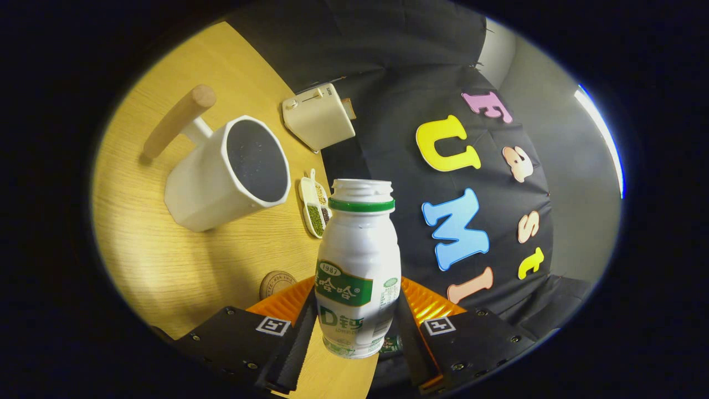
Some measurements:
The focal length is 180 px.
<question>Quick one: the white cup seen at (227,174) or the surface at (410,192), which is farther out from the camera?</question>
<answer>the surface at (410,192)</answer>
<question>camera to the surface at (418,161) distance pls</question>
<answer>70.9 centimeters</answer>
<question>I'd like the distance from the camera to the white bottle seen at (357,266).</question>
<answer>9.0 centimeters</answer>
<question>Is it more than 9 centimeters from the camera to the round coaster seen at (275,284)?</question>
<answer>yes</answer>
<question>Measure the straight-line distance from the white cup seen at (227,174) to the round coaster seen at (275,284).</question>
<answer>17.3 centimeters</answer>
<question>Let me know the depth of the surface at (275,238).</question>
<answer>24.0 centimeters</answer>
